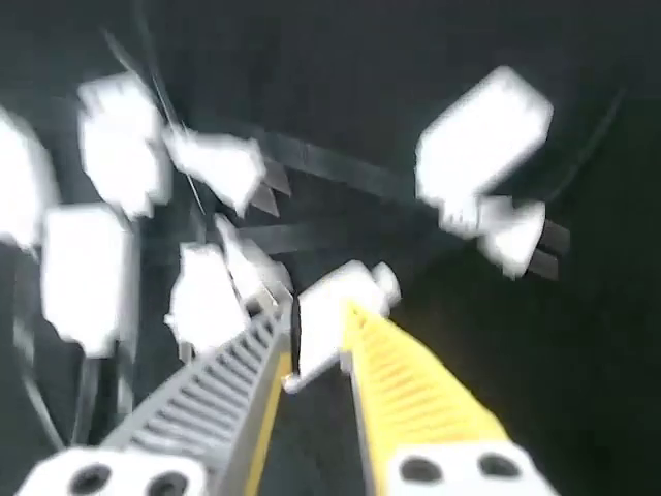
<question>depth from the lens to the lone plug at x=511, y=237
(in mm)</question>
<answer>192</answer>
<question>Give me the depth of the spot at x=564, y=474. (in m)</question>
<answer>0.176</answer>
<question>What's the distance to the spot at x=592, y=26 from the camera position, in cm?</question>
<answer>21.2</answer>
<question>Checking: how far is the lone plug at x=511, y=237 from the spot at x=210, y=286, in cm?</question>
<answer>12.5</answer>
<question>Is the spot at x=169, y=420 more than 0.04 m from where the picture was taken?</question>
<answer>Yes</answer>
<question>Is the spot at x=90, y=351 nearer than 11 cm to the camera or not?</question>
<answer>No</answer>
